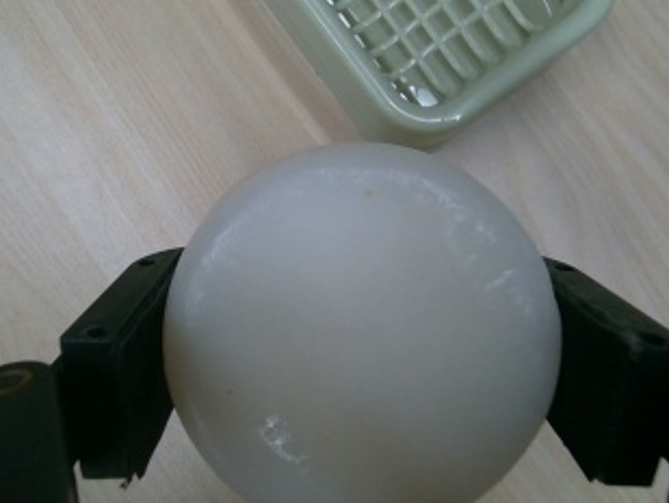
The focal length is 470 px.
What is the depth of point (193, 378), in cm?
7.6
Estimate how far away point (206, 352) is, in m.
0.07
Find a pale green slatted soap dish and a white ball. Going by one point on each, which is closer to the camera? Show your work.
Pale green slatted soap dish: at (421, 50), depth ~ 15.5 cm
White ball: at (362, 321), depth ~ 7.0 cm
Compare the depths: 7.0 < 15.5
Closer to the camera: white ball
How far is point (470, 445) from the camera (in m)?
0.07
